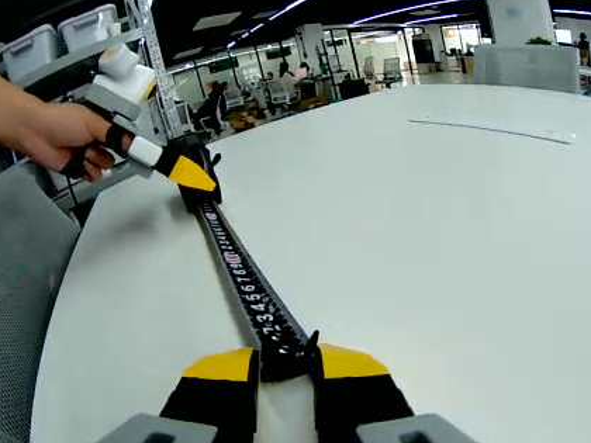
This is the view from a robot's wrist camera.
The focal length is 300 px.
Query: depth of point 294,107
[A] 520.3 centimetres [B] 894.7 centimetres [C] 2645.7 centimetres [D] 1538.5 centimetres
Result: A
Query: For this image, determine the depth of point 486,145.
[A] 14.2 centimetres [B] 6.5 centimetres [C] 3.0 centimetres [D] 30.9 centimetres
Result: D
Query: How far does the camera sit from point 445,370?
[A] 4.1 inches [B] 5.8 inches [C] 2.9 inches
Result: A
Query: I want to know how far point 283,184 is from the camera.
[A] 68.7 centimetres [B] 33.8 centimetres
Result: B
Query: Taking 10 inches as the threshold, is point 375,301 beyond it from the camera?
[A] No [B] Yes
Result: A
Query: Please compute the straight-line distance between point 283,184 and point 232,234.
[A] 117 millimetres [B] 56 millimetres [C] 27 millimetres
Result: A
